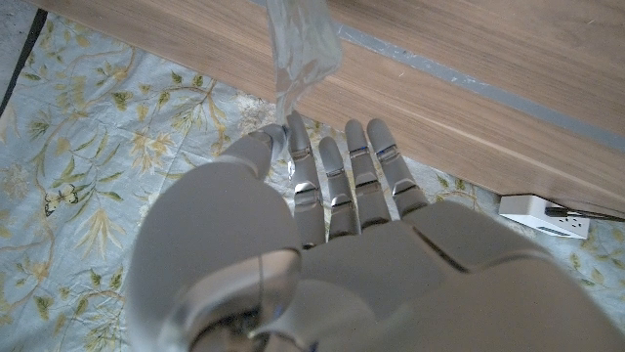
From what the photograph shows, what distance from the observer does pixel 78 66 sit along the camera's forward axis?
0.521 meters

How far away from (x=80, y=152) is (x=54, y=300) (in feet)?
0.948

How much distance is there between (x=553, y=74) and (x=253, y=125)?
18.24 inches

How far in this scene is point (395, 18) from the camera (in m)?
0.226

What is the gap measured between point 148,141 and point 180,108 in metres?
0.095

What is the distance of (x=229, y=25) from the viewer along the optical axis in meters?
0.328

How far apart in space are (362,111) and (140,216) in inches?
19.52

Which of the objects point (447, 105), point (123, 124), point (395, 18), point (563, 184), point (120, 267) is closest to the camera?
point (395, 18)

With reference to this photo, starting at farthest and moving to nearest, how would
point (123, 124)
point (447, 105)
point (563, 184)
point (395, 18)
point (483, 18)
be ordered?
point (123, 124) > point (563, 184) > point (447, 105) > point (395, 18) > point (483, 18)

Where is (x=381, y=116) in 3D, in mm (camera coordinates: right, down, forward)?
(137, -111, 404)

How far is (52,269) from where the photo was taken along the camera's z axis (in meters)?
0.458

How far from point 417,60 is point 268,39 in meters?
0.210

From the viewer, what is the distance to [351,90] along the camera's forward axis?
1.198ft

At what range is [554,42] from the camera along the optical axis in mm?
194

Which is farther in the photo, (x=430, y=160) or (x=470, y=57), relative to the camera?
(x=430, y=160)

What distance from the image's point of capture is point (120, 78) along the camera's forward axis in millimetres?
512

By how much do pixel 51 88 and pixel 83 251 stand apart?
369 millimetres

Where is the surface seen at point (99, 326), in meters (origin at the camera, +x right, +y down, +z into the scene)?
(-0.409, 0.260, 0.427)

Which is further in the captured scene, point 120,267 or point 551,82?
point 120,267

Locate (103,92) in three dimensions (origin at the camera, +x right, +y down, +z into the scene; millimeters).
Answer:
(-478, -192, 508)

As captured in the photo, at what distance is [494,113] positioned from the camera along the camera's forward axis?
296 mm

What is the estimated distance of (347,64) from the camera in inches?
12.21

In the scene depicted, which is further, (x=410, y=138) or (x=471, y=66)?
(x=410, y=138)
